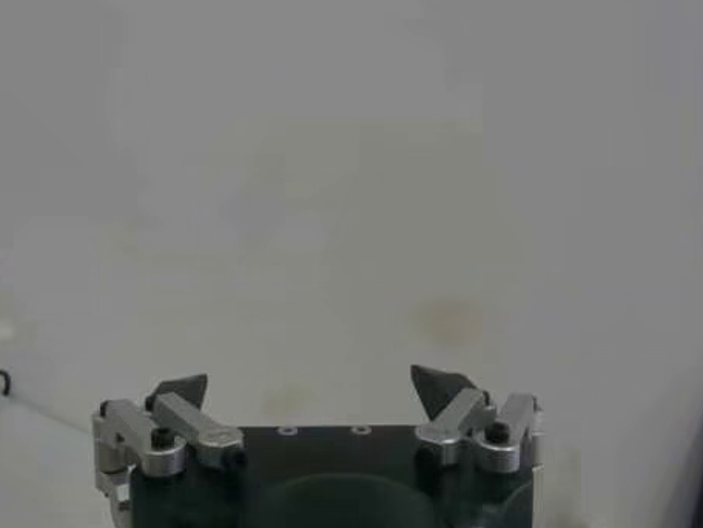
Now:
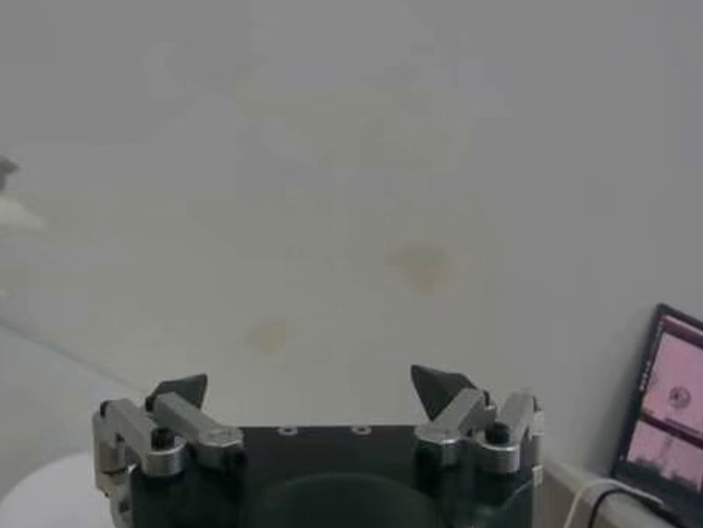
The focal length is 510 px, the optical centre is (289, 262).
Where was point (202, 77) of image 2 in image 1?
[201, 144]
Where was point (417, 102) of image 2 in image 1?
[426, 151]
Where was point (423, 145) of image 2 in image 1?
[436, 196]
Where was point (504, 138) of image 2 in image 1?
[528, 181]
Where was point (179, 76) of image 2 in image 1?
[179, 144]
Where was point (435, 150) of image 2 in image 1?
[450, 200]
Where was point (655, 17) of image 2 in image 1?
[696, 34]
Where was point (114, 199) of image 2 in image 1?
[122, 272]
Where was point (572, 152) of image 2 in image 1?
[608, 191]
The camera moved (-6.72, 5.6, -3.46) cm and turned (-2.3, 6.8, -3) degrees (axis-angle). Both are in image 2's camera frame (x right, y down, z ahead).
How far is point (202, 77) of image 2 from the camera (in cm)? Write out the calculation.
Same point in image 1: (201, 144)
Lens distortion: small
Corrected for the turn = (201, 144) rotated by (2.3, -6.8, 3) degrees = (143, 112)
Disparity in x = 143 - 202 = -59 px
Pixels from centre = 143 - 289 = -146 px
Depth = (focal length * move right - pixels from centre * move ahead) / disparity = (510 * (-6.72) - (-146) * (-3.46)) / (-59) = (-3427.2 - 505.16) / (-59) = -3932.36 / (-59) = 66.7 cm
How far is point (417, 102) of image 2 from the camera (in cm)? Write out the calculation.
Same point in image 1: (426, 151)
Lens distortion: small
Corrected for the turn = (426, 151) rotated by (2.3, -6.8, 3) degrees = (370, 138)
Disparity in x = 370 - 417 = -47 px
Pixels from centre = 370 - 289 = 81 px
Depth = (focal length * move right - pixels from centre * move ahead) / disparity = (510 * (-6.72) - 81 * (-3.46)) / (-47) = (-3427.2 - (-280.26)) / (-47) = -3146.94 / (-47) = 67.0 cm
